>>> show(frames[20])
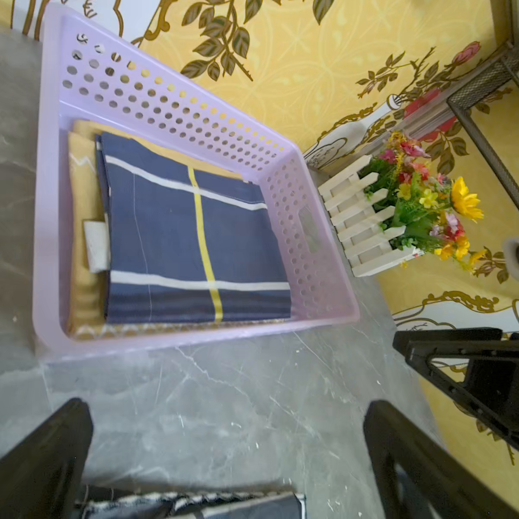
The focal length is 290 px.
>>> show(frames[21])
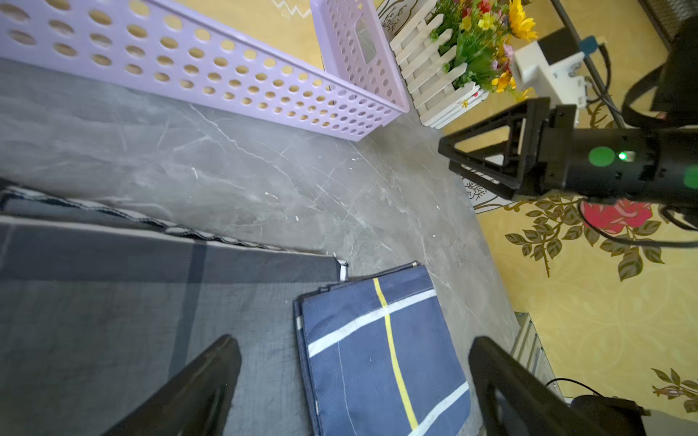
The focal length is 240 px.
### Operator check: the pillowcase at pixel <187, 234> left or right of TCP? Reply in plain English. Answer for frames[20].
For the pillowcase at pixel <187, 234>, it's left.

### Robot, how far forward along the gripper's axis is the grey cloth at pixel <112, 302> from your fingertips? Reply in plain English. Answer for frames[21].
Something like 2.8 centimeters.

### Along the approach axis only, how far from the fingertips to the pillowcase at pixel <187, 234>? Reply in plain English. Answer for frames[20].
Close to 20.4 centimeters.

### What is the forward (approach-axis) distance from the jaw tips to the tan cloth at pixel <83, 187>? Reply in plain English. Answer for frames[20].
The tan cloth at pixel <83, 187>: 17.4 centimeters.

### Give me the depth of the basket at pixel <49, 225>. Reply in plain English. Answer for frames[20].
The basket at pixel <49, 225> sits about 15.5 centimeters away.

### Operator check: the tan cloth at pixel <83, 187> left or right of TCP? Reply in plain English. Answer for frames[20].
Looks like left.

